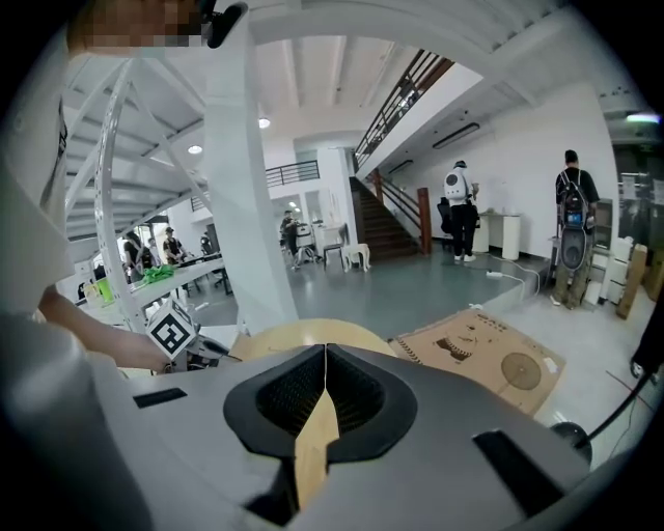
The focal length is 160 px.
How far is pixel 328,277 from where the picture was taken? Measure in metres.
It's about 2.603 metres away.
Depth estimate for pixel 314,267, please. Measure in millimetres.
I'd say 3369 millimetres.
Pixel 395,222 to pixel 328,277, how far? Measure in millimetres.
The distance is about 2384 millimetres.
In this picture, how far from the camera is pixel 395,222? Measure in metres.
3.698 metres.
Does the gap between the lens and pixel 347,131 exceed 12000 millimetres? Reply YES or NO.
NO
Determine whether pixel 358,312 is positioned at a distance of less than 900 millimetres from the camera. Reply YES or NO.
NO
